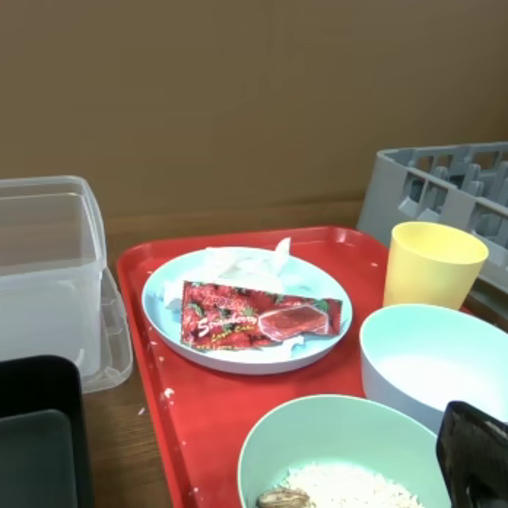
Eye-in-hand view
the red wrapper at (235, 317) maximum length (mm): 130
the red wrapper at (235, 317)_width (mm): 46
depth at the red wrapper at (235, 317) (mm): 382
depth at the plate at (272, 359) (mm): 368
